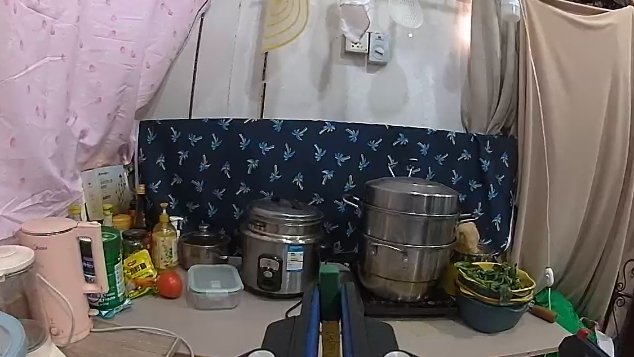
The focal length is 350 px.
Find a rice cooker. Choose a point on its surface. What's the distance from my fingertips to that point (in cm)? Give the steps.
Where the fingertips would meet: at (329, 291), depth ≈ 13.1 cm
Rice cooker: at (281, 252), depth ≈ 94.2 cm
Forward = object depth - fingertip depth = 94.2 - 13.1 = 81.1 cm
Right of the fingertips ≈ -13.3 cm
Down from the fingertips ≈ 10.9 cm
Distance = √(forward² + right² + down²) = √(81.1² + (-13.3)² + 10.9²) = 82.9 cm
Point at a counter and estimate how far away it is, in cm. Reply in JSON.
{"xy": [239, 326], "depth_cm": 79.7}
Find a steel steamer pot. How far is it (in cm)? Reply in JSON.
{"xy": [411, 236], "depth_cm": 88.0}
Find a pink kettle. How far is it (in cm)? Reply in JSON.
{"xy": [64, 275], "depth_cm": 52.3}
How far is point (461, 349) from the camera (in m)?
0.756
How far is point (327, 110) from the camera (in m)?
1.291
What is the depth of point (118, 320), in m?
0.707
